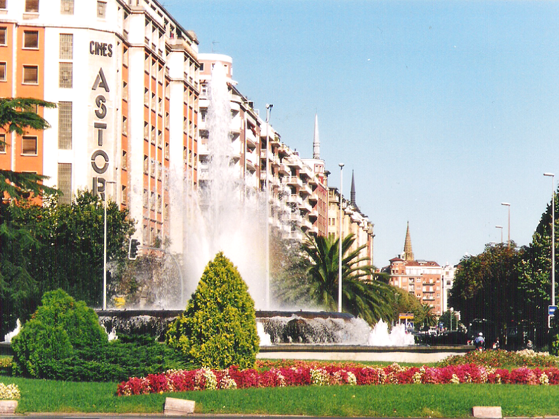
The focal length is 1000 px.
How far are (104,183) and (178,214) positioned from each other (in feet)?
33.2

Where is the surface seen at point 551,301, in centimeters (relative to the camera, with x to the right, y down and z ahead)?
(1427, 484, 5291)

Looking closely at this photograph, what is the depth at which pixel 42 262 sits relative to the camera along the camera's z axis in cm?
5078

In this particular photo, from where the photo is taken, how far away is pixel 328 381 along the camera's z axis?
2240cm

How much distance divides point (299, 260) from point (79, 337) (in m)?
43.3

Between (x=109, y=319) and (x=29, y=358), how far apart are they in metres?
12.1

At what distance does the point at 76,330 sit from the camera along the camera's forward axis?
972 inches

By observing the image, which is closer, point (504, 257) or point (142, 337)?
point (142, 337)

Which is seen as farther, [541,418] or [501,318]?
[501,318]

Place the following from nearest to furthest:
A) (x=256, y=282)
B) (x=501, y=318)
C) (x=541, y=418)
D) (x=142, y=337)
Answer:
(x=541, y=418) → (x=142, y=337) → (x=256, y=282) → (x=501, y=318)

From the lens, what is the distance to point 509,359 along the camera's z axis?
27.5 meters

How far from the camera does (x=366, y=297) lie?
65.1 meters

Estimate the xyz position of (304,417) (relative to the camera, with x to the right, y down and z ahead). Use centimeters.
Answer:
(47, 397, 1915)

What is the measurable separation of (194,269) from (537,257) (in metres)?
18.6

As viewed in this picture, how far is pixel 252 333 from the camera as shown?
23.6 metres

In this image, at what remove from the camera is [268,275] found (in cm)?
5500

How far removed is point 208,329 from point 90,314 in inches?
153

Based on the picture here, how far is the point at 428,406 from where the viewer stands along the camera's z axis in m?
19.6

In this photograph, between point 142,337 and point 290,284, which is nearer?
point 142,337

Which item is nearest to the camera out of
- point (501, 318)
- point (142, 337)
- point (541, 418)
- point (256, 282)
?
point (541, 418)

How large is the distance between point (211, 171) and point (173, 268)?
7.38m

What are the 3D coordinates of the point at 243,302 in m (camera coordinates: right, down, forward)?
(-0.86, 2.21, 23.79)

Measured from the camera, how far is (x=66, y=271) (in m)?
53.6
